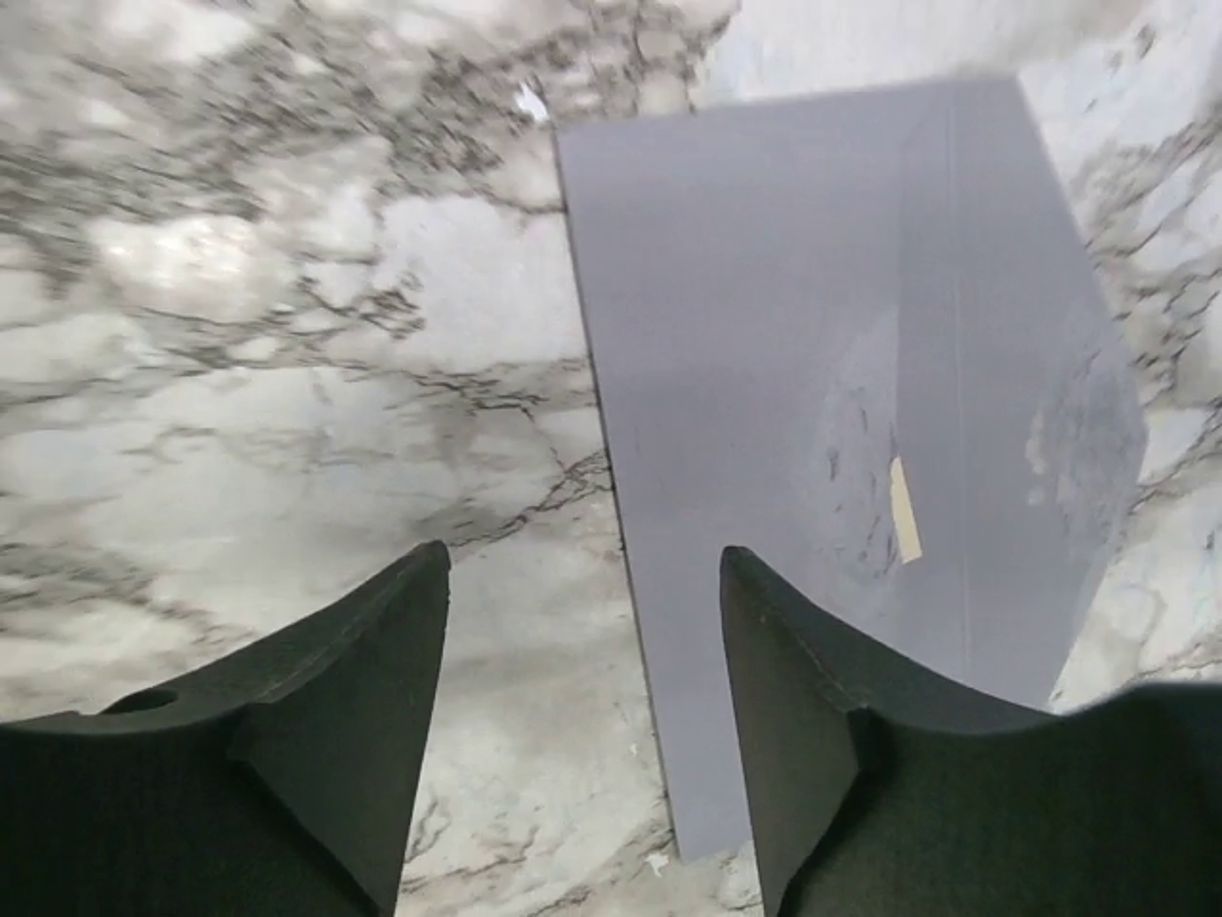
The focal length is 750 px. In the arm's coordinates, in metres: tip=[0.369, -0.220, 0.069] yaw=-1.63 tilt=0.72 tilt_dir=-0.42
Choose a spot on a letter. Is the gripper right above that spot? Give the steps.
Letter: at (905, 511)
Where the gripper would land: (533, 500)
Gap right in the image: about 0.118 m
Gap up in the image: about -0.013 m
Image right, in the arm's axes = (cos(yaw), sin(yaw)) = (cos(-1.63), sin(-1.63)) = (-0.059, -0.998)
Image up, in the arm's axes = (-sin(yaw), cos(yaw)) = (0.998, -0.059)
Move = gap right * image right + gap up * image up = 0.118 * (-0.059, -0.998) + (-0.013) * (0.998, -0.059) = (-0.020, -0.117) m
Goal = tip + move = (0.369, -0.220) + (-0.020, -0.117) = (0.349, -0.337) m
Distance to move = sqrt((-0.020)^2 + (-0.117)^2) = 0.119 m
Lined up (within 0.02 m)? 0.119 >= 0.02, so no
